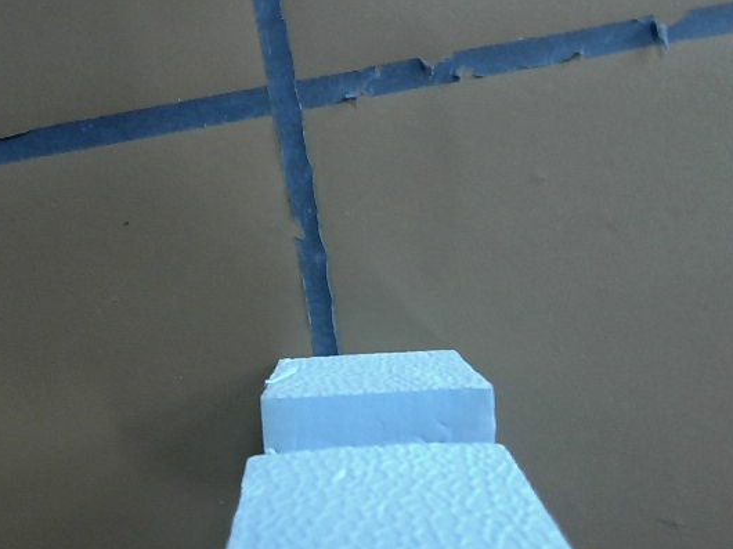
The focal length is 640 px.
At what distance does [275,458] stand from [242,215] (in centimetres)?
10.1

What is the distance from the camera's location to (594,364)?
22.1 centimetres

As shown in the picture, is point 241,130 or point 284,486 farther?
point 241,130

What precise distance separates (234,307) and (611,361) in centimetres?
12.9

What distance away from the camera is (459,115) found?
0.22 m

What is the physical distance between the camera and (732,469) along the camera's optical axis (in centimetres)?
22.4

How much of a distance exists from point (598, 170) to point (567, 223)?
20mm

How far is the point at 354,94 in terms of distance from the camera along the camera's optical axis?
21.5cm

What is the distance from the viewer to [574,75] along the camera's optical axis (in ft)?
0.71

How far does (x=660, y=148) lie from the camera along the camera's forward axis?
0.22m

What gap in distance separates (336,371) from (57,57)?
0.14 metres

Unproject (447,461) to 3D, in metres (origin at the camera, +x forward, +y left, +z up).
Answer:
(0.137, -0.017, -0.039)

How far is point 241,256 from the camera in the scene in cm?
21.7

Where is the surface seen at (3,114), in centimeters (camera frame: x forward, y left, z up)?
(21.3, 12.4, 5.5)

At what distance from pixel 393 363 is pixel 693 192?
0.381 feet

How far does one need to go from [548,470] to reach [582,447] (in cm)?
1.4

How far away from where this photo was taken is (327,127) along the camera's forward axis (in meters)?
0.22

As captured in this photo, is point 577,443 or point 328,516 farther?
point 577,443

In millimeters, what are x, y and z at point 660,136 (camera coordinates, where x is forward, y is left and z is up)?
(218, -98, 46)

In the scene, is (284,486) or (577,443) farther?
(577,443)

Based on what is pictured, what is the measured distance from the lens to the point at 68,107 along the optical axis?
214mm
